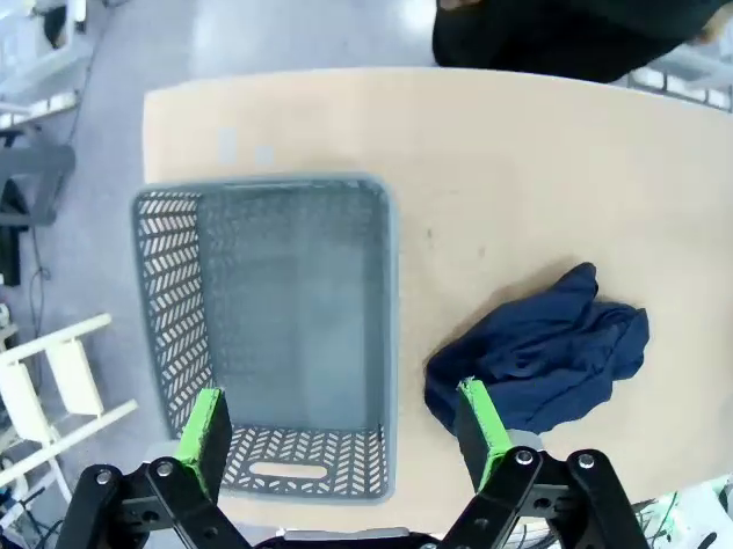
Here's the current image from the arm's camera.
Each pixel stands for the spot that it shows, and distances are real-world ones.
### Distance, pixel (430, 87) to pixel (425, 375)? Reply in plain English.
The vector from pixel (430, 87) to pixel (425, 375) has a length of 0.311 m.

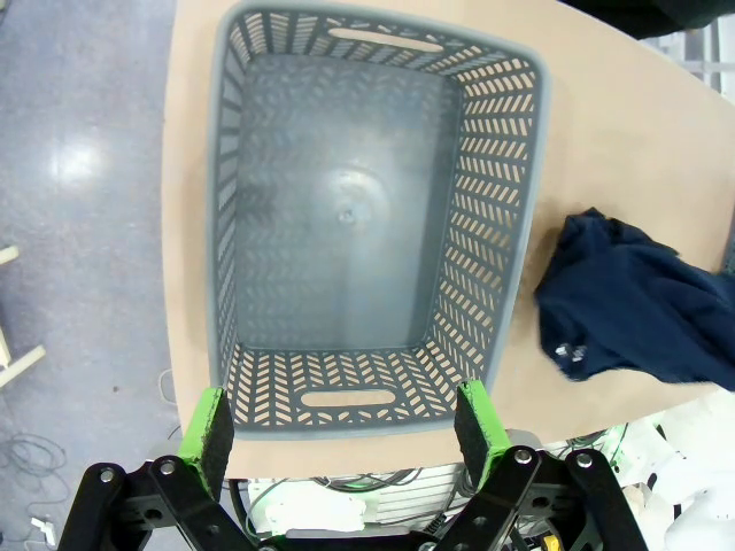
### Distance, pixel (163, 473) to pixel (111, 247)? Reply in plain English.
The vector from pixel (163, 473) to pixel (111, 247) has a length of 1.293 m.

